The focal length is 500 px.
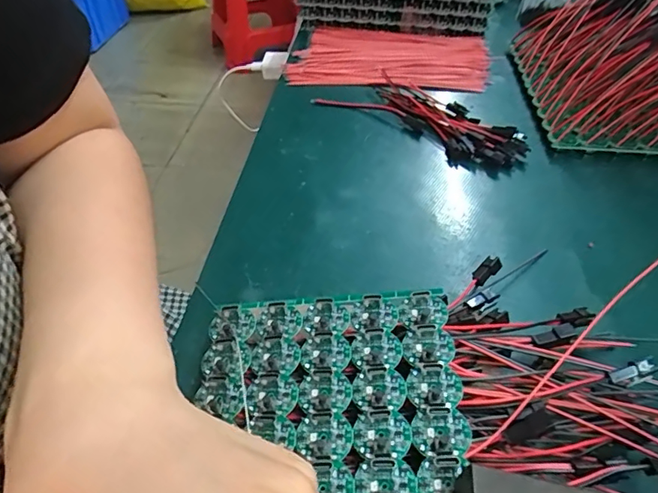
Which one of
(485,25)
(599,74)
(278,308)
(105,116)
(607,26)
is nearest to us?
(278,308)

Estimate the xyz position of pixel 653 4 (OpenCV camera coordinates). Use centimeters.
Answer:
(25.1, -18.7, 39.1)

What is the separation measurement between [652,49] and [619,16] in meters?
0.064

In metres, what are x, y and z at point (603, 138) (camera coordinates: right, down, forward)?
(0.207, -0.081, 0.380)

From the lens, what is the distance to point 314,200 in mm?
339

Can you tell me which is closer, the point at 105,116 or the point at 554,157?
the point at 105,116

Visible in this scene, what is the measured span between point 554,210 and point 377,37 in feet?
0.952

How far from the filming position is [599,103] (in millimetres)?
380

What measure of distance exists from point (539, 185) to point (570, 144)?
51mm

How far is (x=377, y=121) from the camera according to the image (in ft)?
1.384

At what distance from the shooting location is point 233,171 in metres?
1.697

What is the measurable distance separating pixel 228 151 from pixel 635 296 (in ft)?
5.040

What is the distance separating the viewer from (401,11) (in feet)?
1.688

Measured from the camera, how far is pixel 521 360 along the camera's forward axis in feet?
0.745

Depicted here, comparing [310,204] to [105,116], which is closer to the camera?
[105,116]

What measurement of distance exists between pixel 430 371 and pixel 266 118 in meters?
0.270

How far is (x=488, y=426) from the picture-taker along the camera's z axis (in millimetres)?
203

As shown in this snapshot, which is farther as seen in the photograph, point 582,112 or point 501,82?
point 501,82

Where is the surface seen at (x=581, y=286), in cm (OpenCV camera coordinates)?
(14.1, 2.2, 28.1)

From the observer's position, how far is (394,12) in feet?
1.691

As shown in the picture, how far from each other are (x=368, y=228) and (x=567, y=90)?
0.212 m

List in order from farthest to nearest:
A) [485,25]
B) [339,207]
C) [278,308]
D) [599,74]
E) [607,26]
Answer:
[485,25]
[607,26]
[599,74]
[339,207]
[278,308]

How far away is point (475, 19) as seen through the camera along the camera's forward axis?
0.516 metres
